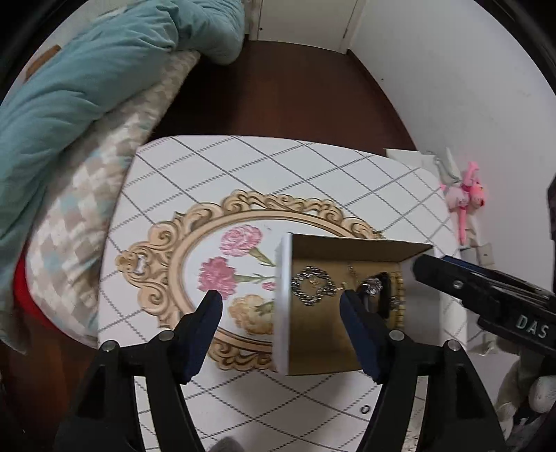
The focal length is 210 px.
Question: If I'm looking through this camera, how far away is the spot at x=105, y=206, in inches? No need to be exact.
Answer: Around 9in.

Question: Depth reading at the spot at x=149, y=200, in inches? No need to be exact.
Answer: Around 9in.

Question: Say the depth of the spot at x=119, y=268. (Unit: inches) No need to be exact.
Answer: Around 8in.

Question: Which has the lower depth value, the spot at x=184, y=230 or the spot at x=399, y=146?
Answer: The spot at x=184, y=230.

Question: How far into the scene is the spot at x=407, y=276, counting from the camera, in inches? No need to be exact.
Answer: Around 9in.

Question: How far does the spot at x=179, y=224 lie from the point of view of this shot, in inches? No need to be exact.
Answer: Around 9in.

